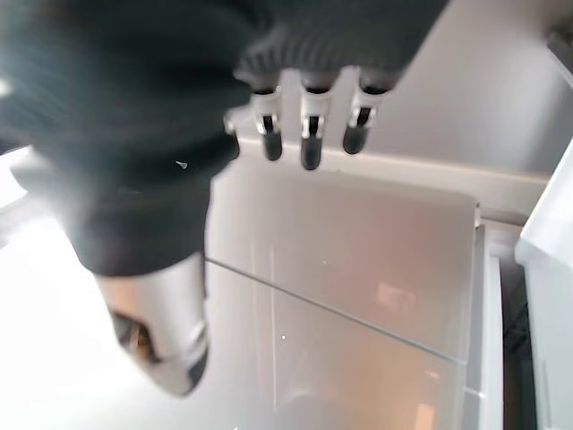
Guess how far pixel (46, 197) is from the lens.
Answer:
5.6 cm.
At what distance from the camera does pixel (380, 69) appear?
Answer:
That's 7.8 cm.
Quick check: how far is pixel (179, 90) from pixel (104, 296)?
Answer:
Roughly 5.2 cm.
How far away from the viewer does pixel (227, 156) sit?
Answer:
I'd estimate 6.6 cm.
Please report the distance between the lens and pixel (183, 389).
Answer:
Roughly 8.3 cm.
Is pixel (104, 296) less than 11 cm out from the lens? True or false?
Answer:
True.
